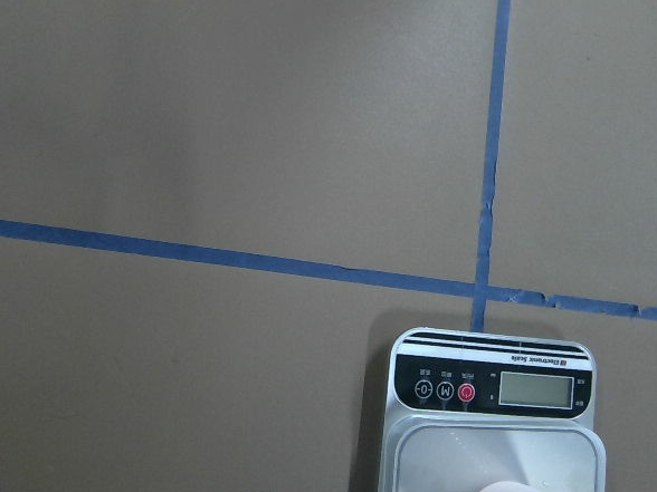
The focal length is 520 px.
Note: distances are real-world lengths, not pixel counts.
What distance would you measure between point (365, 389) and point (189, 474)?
123 millimetres

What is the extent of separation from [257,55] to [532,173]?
0.698 feet

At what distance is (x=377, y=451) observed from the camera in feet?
1.137

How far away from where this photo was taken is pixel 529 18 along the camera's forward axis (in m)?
0.388

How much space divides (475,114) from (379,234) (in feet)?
0.375

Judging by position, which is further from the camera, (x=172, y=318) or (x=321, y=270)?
(x=321, y=270)

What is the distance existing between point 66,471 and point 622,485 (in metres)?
0.380

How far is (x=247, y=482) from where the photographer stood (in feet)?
1.079

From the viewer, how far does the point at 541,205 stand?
38.1 centimetres

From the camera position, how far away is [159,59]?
0.333 metres

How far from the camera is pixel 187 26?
0.338 m

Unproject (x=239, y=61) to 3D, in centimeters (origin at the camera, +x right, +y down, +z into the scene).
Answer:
(-5.9, -12.2, 34.3)

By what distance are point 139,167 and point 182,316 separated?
98 mm

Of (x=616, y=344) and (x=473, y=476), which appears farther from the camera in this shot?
(x=616, y=344)

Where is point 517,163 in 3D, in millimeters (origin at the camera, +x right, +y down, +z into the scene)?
(137, -60, 379)

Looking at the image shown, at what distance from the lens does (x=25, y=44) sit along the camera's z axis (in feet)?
1.040

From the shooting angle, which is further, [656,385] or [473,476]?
[656,385]

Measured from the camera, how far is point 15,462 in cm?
30.3

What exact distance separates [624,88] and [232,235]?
318 mm

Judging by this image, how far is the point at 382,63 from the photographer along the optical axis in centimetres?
36.4

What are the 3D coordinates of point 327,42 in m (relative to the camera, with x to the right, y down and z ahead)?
(0.000, -0.140, 0.356)
